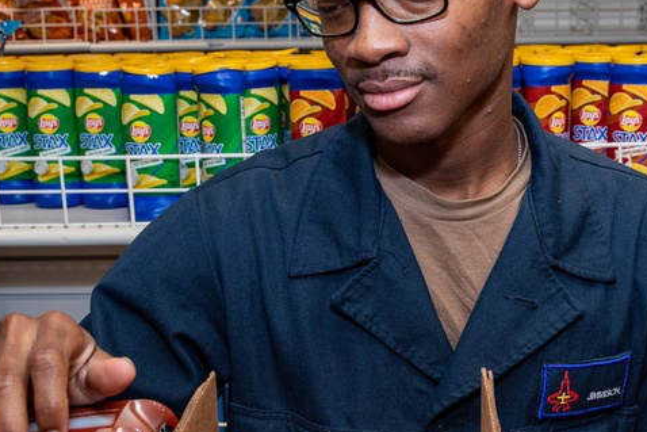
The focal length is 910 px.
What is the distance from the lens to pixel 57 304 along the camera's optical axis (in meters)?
2.73

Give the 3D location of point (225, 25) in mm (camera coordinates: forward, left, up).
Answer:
(3407, 358, 702)

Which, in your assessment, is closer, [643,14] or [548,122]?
[548,122]

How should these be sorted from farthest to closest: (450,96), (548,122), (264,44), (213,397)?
(264,44)
(548,122)
(450,96)
(213,397)

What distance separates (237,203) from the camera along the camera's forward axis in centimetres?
150

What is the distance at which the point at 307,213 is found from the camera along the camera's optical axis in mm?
1479

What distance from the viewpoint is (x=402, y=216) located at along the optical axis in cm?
150

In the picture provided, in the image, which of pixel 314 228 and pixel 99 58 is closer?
pixel 314 228

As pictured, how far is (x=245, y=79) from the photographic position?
2.00 metres

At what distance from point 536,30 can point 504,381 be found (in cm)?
257

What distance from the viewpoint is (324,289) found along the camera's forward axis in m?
1.43

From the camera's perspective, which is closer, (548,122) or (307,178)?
(307,178)

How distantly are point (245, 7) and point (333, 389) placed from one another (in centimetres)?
209

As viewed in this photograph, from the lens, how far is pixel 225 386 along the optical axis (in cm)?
160

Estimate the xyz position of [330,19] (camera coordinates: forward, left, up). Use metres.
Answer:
(1.25, -0.01, 0.27)

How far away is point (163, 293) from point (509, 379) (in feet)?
1.80

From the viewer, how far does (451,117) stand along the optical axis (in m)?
1.28

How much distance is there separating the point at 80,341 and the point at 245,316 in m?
0.42

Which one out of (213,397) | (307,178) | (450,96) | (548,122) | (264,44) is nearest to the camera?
(213,397)

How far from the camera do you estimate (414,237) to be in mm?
1492

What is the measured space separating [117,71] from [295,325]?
876 millimetres

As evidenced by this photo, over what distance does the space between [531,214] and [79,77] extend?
1.10 metres

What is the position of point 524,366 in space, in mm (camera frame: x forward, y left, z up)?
(1373, -306, -229)
